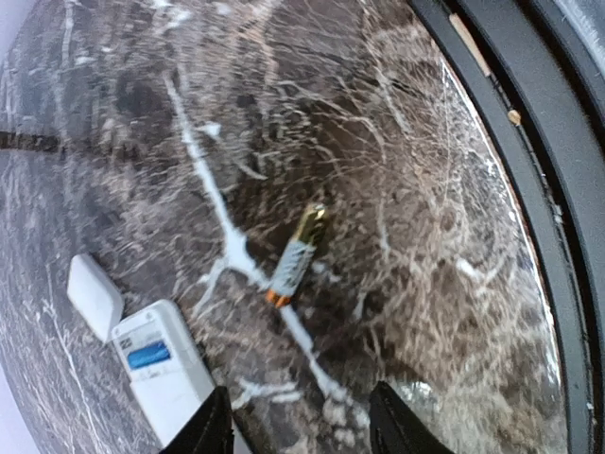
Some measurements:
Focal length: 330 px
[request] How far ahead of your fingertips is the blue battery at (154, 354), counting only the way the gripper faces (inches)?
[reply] 2
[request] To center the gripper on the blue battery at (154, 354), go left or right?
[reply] left
